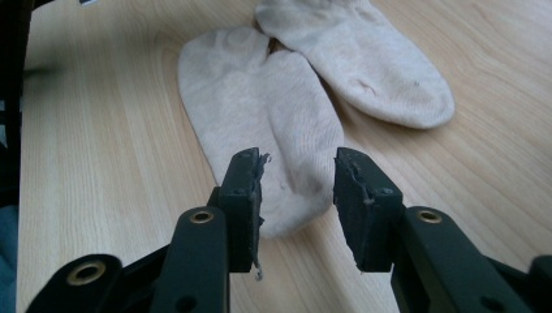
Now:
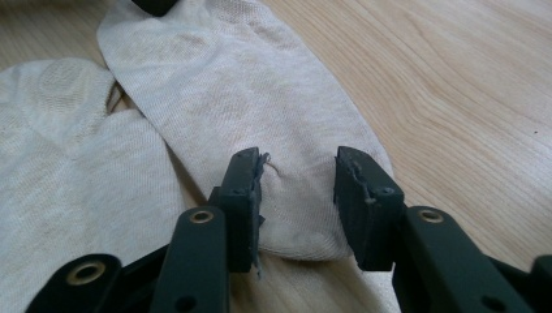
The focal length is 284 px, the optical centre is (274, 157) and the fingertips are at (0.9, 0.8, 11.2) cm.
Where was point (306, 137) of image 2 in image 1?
[393, 71]
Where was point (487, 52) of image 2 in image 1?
[538, 29]
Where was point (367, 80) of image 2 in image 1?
[438, 46]
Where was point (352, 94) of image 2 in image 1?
[425, 53]
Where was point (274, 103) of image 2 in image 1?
[372, 53]
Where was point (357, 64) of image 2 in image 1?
[431, 36]
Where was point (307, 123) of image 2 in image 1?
[394, 64]
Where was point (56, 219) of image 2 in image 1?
[244, 103]
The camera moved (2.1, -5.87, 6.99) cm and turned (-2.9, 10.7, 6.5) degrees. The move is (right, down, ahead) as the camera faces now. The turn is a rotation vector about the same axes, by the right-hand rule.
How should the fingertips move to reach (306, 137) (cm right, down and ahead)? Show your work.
In image 1: (393, 71)
Lens distortion: small
Without the rotation = (393, 71) rotated by (2.9, -10.7, -6.5) degrees = (325, 51)
Parallax in y = 51 - 137 = -86 px
Pixels from centre = 51 - 157 = -106 px
Depth = (focal length * move down - pixels from centre * move ahead) / parallax = (284 * (-5.87) - (-106) * 6.99) / (-86) = (-1667.08 - (-740.94)) / (-86) = -926.14 / (-86) = 10.8 cm
Right of the camera = (x - centre x) * depth / focal length = (306 - 274) * 10.8 / 284 = 1.2 cm
Down from the camera = (y - centre y) * depth / focal length = (137 - 157) * 10.8 / 284 = -0.8 cm
Offset = (right, down, depth) - fingertips = (1.2, -0.8, 10.8) - (0.9, 0.8, 11.2) = (0.3, -1.6, -0.4) cm
If I closed now, would that point be between the fingertips? maybe
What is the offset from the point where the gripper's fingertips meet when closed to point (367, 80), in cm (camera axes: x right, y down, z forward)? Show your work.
In image 1: (438, 46)
Lens distortion: small
Without the rotation = (438, 46) rotated by (2.9, -10.7, -6.5) degrees = (363, 25)
Parallax in y = 25 - 80 = -55 px
Pixels from centre = 25 - 157 = -132 px
Depth = (focal length * move down - pixels from centre * move ahead) / parallax = (284 * (-5.87) - (-132) * 6.99) / (-55) = (-1667.08 - (-922.68)) / (-55) = -744.4 / (-55) = 13.5 cm
Right of the camera = (x - centre x) * depth / focal length = (367 - 274) * 13.5 / 284 = 4.4 cm
Down from the camera = (y - centre y) * depth / focal length = (80 - 157) * 13.5 / 284 = -3.7 cm
Offset = (right, down, depth) - fingertips = (4.4, -3.7, 13.5) - (0.9, 0.8, 11.2) = (3.5, -4.5, 2.3) cm
If I closed now, would that point be between the fingertips? no
